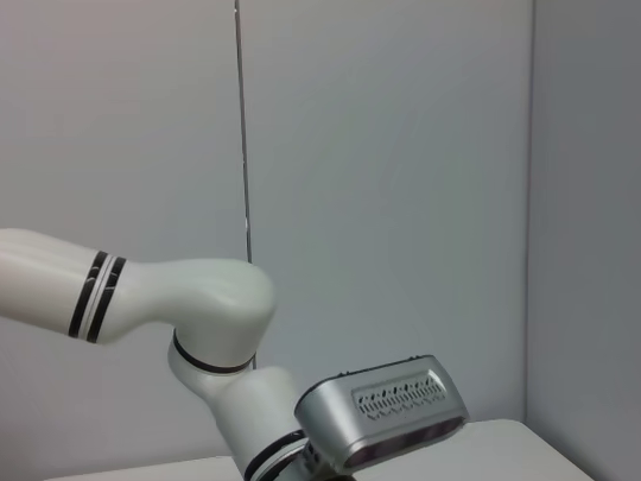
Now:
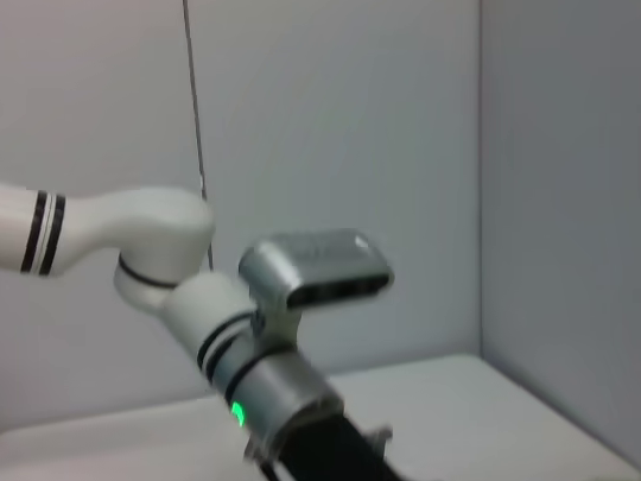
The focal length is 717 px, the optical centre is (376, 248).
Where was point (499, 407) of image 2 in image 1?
[543, 473]
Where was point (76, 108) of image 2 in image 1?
[130, 150]
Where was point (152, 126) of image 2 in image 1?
[203, 169]
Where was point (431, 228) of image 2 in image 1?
[477, 280]
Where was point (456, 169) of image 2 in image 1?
[504, 221]
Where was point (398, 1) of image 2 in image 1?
[452, 53]
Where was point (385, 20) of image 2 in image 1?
[438, 71]
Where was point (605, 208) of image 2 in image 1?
out of view
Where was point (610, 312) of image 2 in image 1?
out of view
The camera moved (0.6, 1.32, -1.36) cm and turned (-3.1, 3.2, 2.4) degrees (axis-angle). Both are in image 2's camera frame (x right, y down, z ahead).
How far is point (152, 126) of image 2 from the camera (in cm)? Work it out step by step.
Match in image 1: (203, 169)
Lens distortion: small
Without the rotation = (203, 169) rotated by (3.1, -3.2, -2.4) degrees = (154, 136)
Shift in y = 136 − 126 = 10 px
Pixels from centre = 136 − 248 = -112 px
Depth = (focal length × move down − pixels from centre × move ahead) ÷ shift = (717 × 1.32 − (-112) × (-1.36)) ÷ 10 = (946.44 − 152.32) ÷ 10 = 794.12 ÷ 10 = 79.4 cm
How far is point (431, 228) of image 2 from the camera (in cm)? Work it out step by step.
Match in image 1: (477, 280)
Lens distortion: small
Without the rotation = (477, 280) rotated by (3.1, -3.2, -2.4) degrees = (437, 238)
Shift in y = 238 − 228 = 10 px
Pixels from centre = 238 − 248 = -10 px
Depth = (focal length × move down − pixels from centre × move ahead) ÷ shift = (717 × 1.32 − (-10) × (-1.36)) ÷ 10 = (946.44 − 13.6) ÷ 10 = 932.84 ÷ 10 = 93.3 cm
